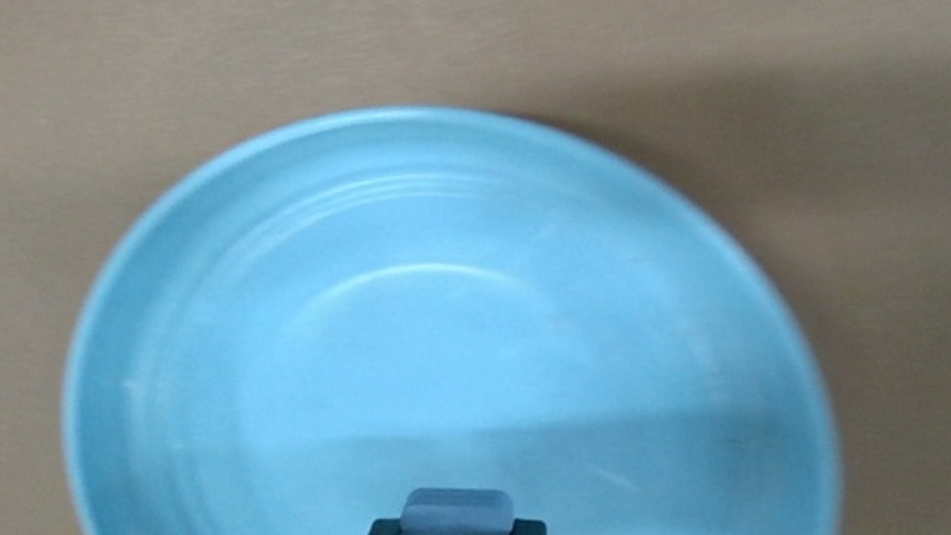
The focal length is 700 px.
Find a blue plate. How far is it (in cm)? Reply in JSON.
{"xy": [383, 303], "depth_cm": 18.8}
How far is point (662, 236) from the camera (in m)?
0.163
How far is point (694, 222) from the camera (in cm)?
14.8
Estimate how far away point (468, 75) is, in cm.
17.2
